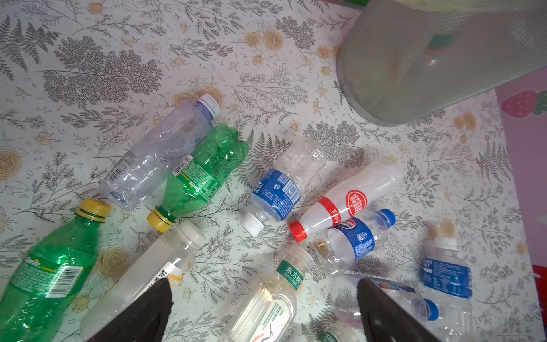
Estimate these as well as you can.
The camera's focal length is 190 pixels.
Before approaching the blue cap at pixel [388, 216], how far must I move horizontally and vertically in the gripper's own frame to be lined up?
Right: 21 cm and down: 11 cm.

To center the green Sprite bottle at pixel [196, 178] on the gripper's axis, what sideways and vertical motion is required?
Left: 8 cm and down: 2 cm.

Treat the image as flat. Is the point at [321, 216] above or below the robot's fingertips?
Above.

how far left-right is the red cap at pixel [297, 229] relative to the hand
Right: 5 cm.

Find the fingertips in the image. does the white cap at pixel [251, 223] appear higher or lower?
Higher.

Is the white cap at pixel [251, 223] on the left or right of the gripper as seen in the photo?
Left.

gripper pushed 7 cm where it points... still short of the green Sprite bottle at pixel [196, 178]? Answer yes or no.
Yes.

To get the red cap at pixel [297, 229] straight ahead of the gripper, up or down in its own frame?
Down.

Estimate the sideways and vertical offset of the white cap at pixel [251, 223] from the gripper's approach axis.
Left: 2 cm and down: 8 cm.

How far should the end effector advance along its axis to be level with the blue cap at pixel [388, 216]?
20 cm.

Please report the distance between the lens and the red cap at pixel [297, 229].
30 cm.

